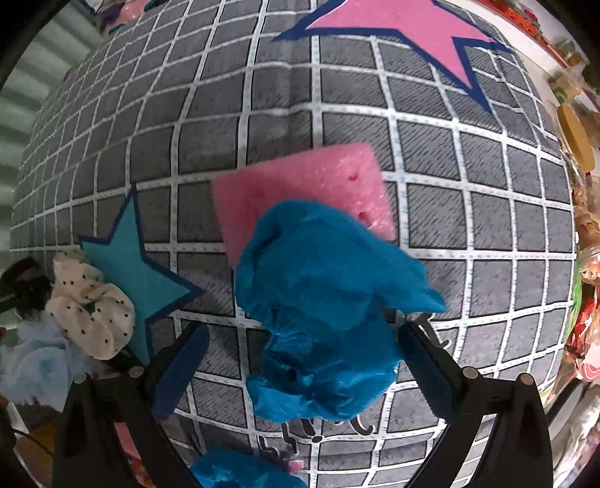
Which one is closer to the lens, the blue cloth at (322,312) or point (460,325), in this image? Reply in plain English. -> That would be the blue cloth at (322,312).
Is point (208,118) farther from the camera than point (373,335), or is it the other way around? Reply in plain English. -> Point (208,118) lies farther out.
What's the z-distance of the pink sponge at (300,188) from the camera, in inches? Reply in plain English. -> It's about 3.2 in away.
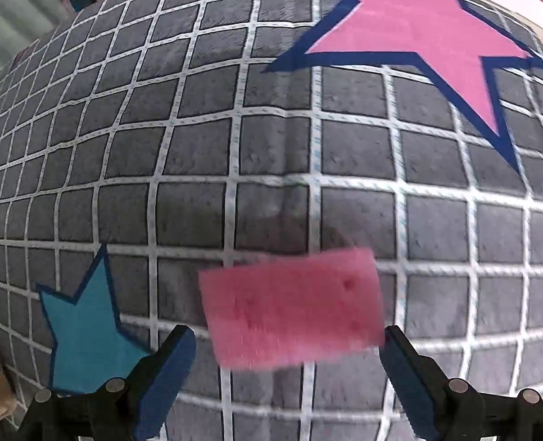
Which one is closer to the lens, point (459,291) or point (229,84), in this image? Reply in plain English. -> That would be point (459,291).
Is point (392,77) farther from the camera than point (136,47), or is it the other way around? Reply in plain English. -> Point (136,47) lies farther out.
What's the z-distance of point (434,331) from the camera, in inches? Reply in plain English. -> It's about 3.3 in away.
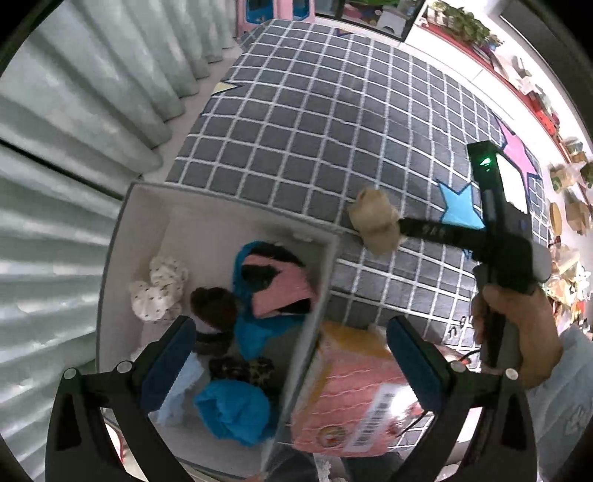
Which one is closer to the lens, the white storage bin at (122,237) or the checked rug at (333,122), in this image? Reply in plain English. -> That would be the white storage bin.
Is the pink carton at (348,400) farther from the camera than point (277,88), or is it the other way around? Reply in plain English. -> Point (277,88) lies farther out.
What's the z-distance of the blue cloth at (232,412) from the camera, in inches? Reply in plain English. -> It's about 6.3 in away.
